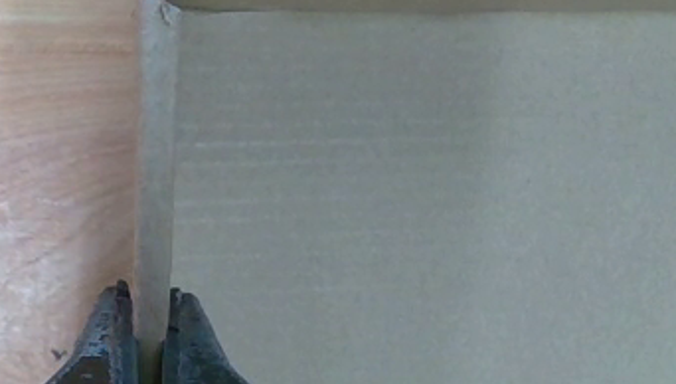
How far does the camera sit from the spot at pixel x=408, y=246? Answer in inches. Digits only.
7.7
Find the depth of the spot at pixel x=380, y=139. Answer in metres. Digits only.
0.193
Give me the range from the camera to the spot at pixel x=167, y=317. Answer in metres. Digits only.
0.125
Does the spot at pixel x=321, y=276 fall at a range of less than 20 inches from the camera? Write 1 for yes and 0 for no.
1
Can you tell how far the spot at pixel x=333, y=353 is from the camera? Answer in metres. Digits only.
0.192
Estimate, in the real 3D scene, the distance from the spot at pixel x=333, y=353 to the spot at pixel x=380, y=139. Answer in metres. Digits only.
0.048
